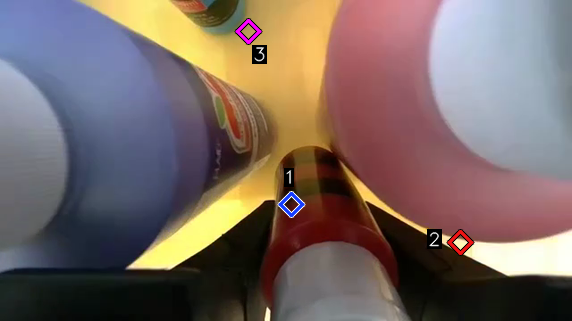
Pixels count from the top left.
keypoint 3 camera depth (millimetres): 174
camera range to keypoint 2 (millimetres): 176
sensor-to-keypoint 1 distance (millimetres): 79
